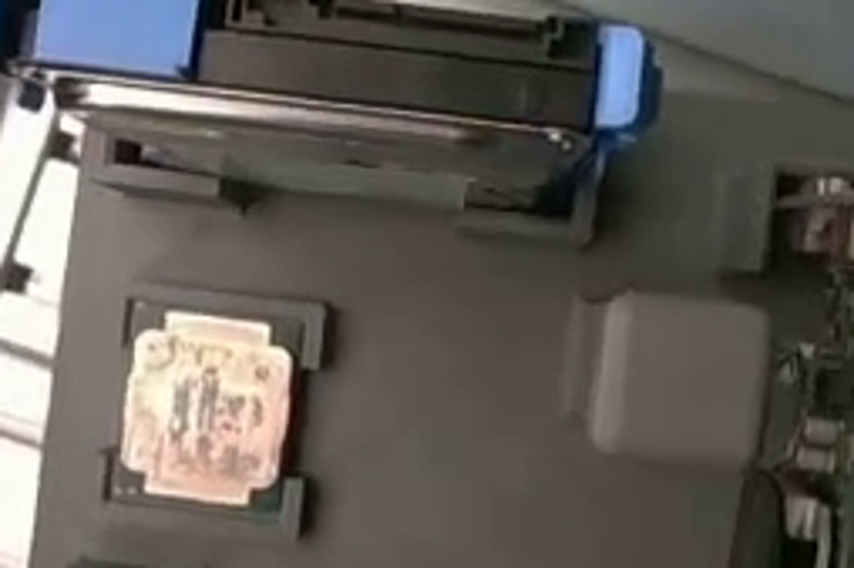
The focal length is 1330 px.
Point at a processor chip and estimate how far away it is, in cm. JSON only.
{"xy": [206, 398], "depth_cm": 35.2}
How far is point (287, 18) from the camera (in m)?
0.221
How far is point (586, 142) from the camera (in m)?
0.229
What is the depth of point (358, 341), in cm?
36.4
